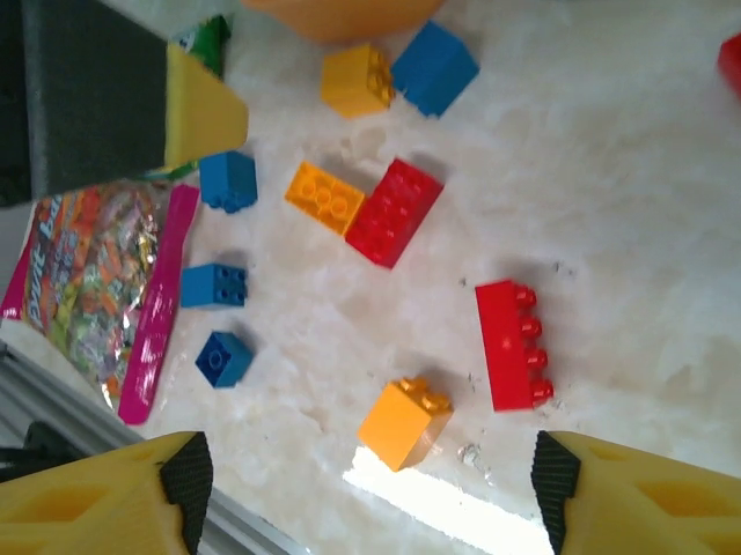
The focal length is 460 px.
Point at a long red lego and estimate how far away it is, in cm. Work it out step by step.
Location: (511, 330)
Edge pixels: (502, 281), (525, 408)
Size in pixels = √((525 - 502)² + (408 - 281)²) = 129 px
Real size ≈ 6.2 cm
Depth = focal length · real size / size in pixels = 460 · 6.2 / 129 = 22.1 cm
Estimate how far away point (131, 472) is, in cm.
7.2
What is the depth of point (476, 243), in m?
0.270
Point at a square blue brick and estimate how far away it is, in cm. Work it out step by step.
Location: (435, 66)
Edge pixels: (407, 46), (460, 93)
Size in pixels = √((460 - 407)² + (93 - 46)²) = 71 px
Real size ≈ 4.3 cm
Depth = focal length · real size / size in pixels = 460 · 4.3 / 71 = 27.9 cm
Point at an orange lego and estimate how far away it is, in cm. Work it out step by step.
Location: (410, 415)
Edge pixels: (381, 458), (427, 387)
Size in pixels = √((427 - 381)² + (458 - 387)²) = 85 px
Real size ≈ 4.7 cm
Depth = focal length · real size / size in pixels = 460 · 4.7 / 85 = 25.4 cm
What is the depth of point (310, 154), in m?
0.350
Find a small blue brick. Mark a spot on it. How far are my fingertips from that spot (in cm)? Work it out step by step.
Where the fingertips would meet: pixel (373, 454), depth ≈ 9.3 cm
Small blue brick: pixel (227, 172), depth ≈ 35.2 cm
Forward = object depth - fingertip depth = 35.2 - 9.3 = 25.9 cm
Right of the fingertips ≈ -11.1 cm
Down from the fingertips ≈ -12.0 cm
Total distance = √(forward² + right² + down²) = √(25.9² + (-11.1)² + (-12.0)²) = 30.6 cm
